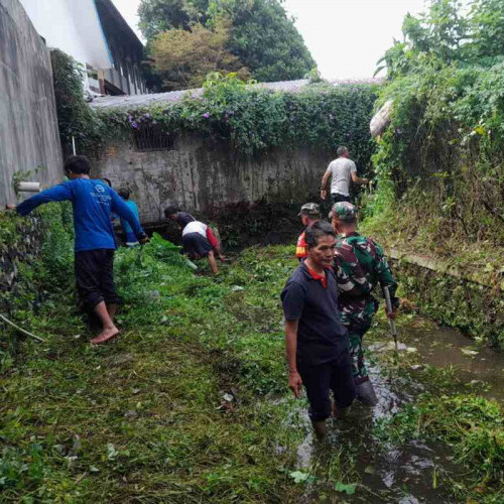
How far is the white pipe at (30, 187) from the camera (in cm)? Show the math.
Edge pixels: (17, 186), (41, 187)
Actual span ≈ 27.1 cm
Span in the image = sqrt((41 - 17)^2 + (187 - 186)^2) = 24 px
Focal length ≈ 500 px
Depth = focal length * actual span / span in the image = 500 * 27.1 / 24 = 564.6 cm
